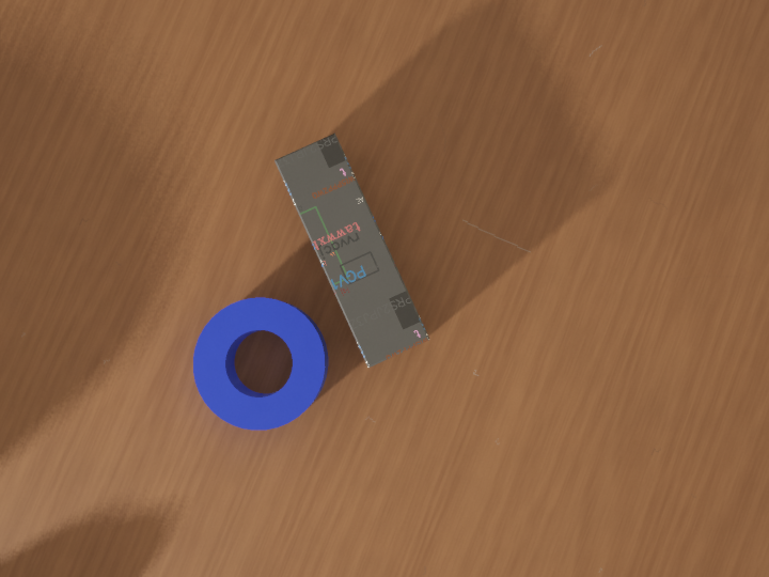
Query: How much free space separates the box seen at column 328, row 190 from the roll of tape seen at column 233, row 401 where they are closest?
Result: ~0.6 in
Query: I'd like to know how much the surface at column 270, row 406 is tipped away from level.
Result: ~0 degrees
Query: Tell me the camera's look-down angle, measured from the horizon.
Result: ~86 degrees
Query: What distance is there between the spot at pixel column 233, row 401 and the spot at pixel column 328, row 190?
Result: ~4.3 in
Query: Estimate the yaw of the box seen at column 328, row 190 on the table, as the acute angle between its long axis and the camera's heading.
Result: ~25 degrees
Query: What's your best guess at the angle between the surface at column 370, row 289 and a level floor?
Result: ~0 degrees
